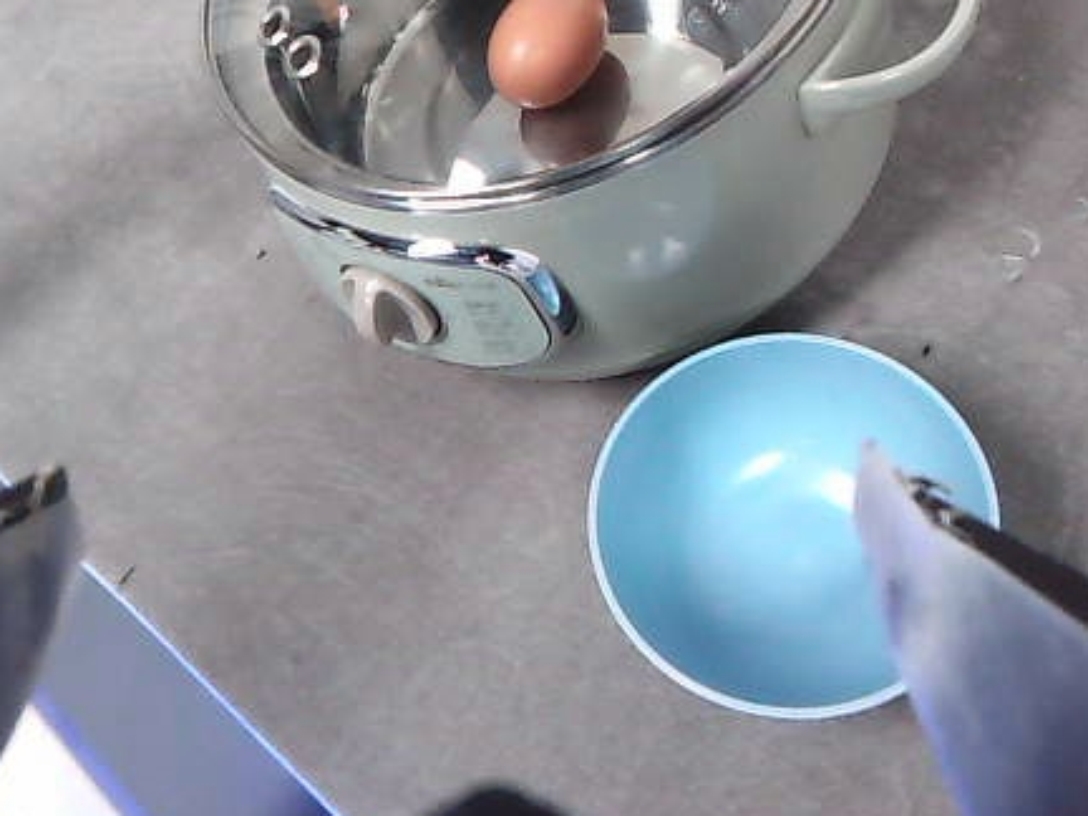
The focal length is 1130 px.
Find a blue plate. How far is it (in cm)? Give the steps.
Pixel: (729, 565)
Endpoints: (687, 685), (873, 353)
Size in pixels = sqrt((873 - 687)**2 + (685 - 353)**2) = 381 px
Physical size ~ 11.8 cm
Distance from the camera = focal length * physical size / size in pixels = 1130 * 11.8 / 381 = 35.0 cm
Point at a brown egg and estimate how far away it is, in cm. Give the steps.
Pixel: (545, 49)
Endpoints: (489, 42), (603, 42)
Size in pixels = 603 - 489 = 114 px
Physical size ~ 4.4 cm
Distance from the camera = focal length * physical size / size in pixels = 1130 * 4.4 / 114 = 43.6 cm
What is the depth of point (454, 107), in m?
0.49
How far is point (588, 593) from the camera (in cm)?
40.4
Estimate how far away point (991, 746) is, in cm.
10.7
